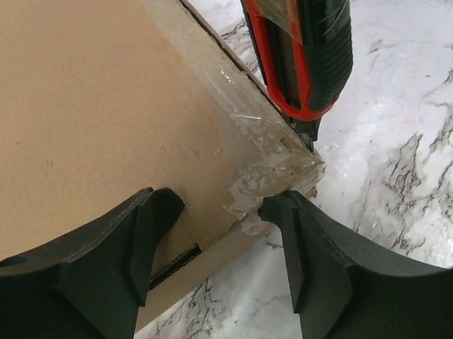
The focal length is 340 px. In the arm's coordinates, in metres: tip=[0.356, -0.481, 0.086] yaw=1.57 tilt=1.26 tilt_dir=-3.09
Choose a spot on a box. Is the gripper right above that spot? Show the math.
Box: at (98, 93)
Spot straight below the gripper: (219, 198)
Gap right in the image ~ -0.064 m
Gap up in the image ~ 0.057 m
Image right, in the arm's axes = (cos(yaw), sin(yaw)) = (cos(1.57), sin(1.57)) = (0.001, 1.000)
Image up, in the arm's axes = (-sin(yaw), cos(yaw)) = (-1.000, 0.001)
Move = gap right * image right + gap up * image up = -0.064 * (0.001, 1.000) + 0.057 * (-1.000, 0.001) = (-0.057, -0.064) m
Target = tip + move = (0.356, -0.481) + (-0.057, -0.064) = (0.299, -0.545) m
Length of the move = sqrt((-0.057)**2 + (-0.064)**2) = 0.086 m
Lined up (within 0.02 m)? 0.086 >= 0.02, so no
